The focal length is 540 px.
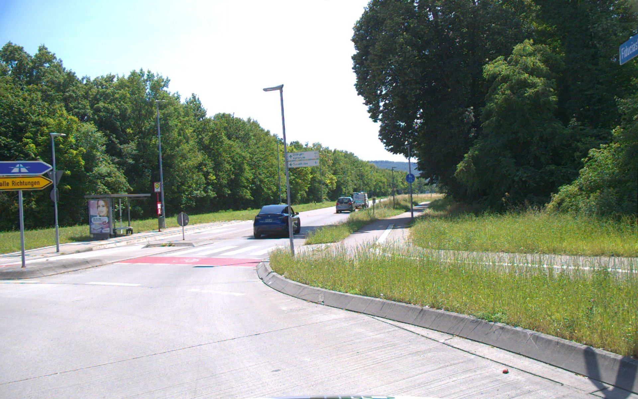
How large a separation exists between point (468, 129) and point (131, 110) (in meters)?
36.6

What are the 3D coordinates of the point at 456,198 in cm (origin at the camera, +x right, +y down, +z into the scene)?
(1053, 16, 4285)

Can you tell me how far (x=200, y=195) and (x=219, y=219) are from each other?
22160 mm

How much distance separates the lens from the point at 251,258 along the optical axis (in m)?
16.5

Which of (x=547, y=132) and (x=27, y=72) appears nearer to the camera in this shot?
(x=547, y=132)

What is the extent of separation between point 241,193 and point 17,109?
38.6 m

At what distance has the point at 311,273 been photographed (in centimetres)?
993

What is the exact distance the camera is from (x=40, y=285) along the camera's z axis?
12.0 metres

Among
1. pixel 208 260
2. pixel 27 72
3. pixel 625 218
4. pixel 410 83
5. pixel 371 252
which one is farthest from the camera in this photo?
pixel 27 72

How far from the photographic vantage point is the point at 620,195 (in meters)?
17.1

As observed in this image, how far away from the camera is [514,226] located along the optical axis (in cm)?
1573

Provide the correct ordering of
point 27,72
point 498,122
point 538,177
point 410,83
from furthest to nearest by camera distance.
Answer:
1. point 27,72
2. point 410,83
3. point 498,122
4. point 538,177

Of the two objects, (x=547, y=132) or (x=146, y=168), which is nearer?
(x=547, y=132)

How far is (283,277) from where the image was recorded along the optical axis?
10.6m

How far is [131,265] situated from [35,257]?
9369 millimetres

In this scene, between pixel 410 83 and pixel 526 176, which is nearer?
pixel 526 176

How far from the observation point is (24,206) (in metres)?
41.2

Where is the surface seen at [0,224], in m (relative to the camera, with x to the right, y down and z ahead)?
(-23.80, 1.98, 39.45)

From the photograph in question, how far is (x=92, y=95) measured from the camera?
51.8 meters

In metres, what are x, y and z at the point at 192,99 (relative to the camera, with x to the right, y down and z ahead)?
(-18.17, -12.74, 73.92)

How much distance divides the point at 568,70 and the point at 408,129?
10.6 meters

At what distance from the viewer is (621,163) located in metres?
18.6

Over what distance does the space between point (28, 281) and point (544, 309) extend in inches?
464
